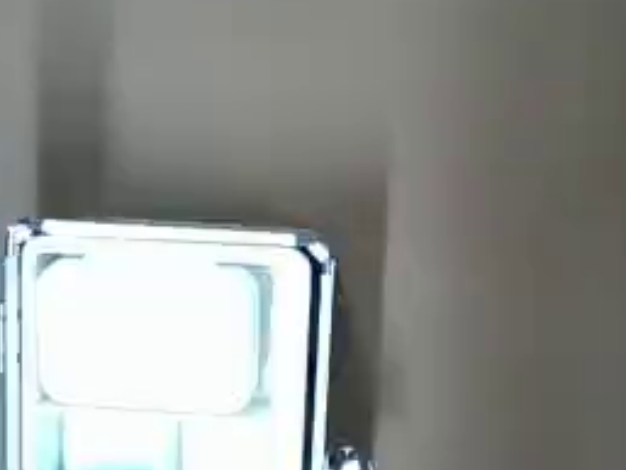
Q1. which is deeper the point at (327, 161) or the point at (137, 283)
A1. point at (327, 161)

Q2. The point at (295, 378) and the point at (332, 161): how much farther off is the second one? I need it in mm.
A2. 106

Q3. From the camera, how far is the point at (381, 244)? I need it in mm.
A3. 588

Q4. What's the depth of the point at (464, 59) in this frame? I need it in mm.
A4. 583

